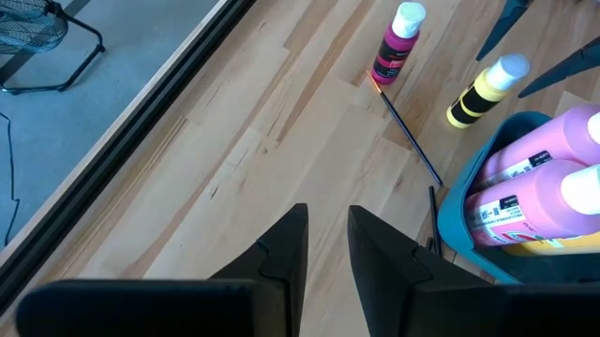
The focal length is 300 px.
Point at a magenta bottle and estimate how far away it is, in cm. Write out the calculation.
Location: (400, 36)
Edges: (384, 35), (411, 49)
Apparent size = √((411 − 384)² + (49 − 35)²) = 30 px
True size ≈ 3.1 cm
Depth = focal length × true size / apparent size = 300 × 3.1 / 30 = 31.0 cm
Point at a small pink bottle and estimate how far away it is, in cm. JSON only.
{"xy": [540, 206], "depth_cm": 19.4}
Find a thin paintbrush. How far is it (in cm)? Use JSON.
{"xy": [382, 94], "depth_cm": 36.8}
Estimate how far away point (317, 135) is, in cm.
35.3
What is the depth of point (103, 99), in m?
1.326
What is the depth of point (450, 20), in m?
0.408
